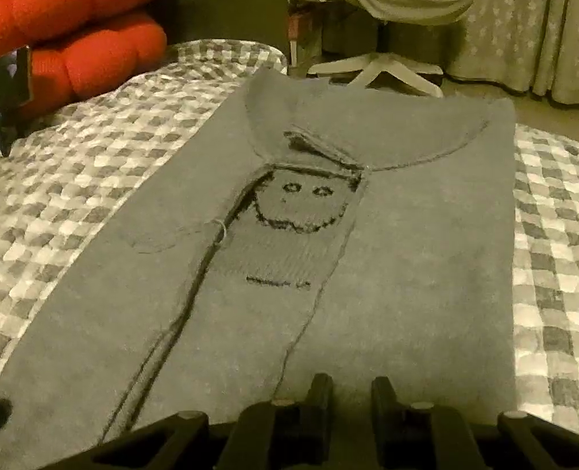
Prompt: which is deeper the swivel chair at 399,10 or the grey knitted sweater at 365,268
Response: swivel chair

Prompt: Is the spot at 474,89 further back in the scene than the spot at 111,419? (Y/N)
Response: Y

Prompt: how far between the grey knitted sweater at 365,268 and the swivel chair at 399,10
[centimeters] Digits only.
Response: 124.9

Prompt: Tell me the distance from the viewpoint to the spot at 146,308. [centimeters] Digits only.
Response: 21.8

Prompt: How far does the spot at 415,111 lie from the point of view of this shot in centimeters? Digits only.
Response: 37.6

